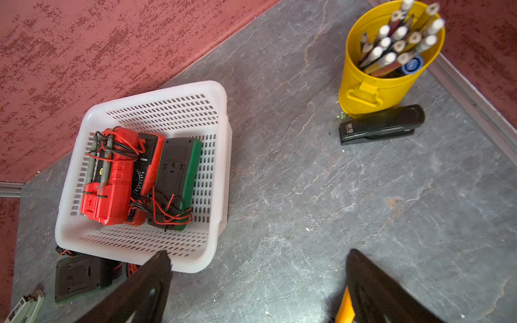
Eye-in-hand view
Moving straight along its axis, the tool tip reaches the level of the yellow cup located at (x=369, y=94) after 17.7 cm.
Moving straight along its axis, the tool tip reaches the level of the black stapler located at (x=394, y=122) after 18.2 cm.
Moving straight along its axis, the tool tip reaches the level of the basket located at (x=184, y=110) after 29.2 cm.
The lateral and vertical move bringing the gripper in line with the yellow cup located at (x=369, y=94) is 14.2 cm right and 5.2 cm up.
